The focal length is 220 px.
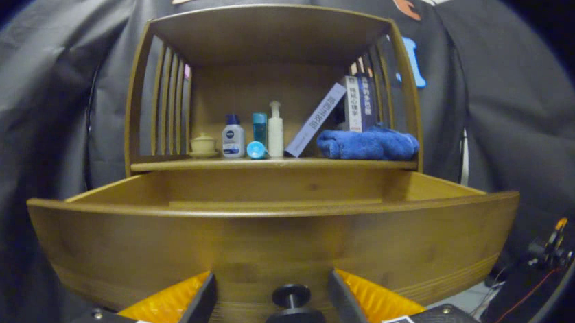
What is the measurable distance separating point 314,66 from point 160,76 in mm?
512

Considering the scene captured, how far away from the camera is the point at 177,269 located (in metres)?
0.135

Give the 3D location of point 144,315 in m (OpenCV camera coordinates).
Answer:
(-0.069, 0.082, 0.065)

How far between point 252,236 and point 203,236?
0.034m

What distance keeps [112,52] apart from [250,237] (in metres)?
1.032

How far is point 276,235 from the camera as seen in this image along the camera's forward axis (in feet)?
0.456

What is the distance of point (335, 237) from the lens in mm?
143

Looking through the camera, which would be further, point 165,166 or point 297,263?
point 165,166

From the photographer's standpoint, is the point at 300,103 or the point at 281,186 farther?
the point at 300,103

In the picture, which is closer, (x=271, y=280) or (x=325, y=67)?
(x=271, y=280)

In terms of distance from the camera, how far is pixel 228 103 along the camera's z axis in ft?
2.373

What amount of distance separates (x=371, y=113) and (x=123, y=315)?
631mm

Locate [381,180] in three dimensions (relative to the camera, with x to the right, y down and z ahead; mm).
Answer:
(213, 42, 474)

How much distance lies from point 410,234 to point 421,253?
3.0 centimetres

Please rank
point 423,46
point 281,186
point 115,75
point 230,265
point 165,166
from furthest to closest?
point 423,46, point 115,75, point 281,186, point 165,166, point 230,265

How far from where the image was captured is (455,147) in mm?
902

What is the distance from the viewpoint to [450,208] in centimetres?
15.3

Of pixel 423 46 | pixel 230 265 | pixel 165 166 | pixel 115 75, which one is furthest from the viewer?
pixel 423 46

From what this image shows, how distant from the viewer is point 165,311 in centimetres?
7.4

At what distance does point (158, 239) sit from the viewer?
0.133 meters

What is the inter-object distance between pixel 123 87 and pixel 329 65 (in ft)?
2.511

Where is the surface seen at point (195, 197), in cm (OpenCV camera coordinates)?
(-19.6, 8.5, 44.4)

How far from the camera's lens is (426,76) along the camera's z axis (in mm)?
838
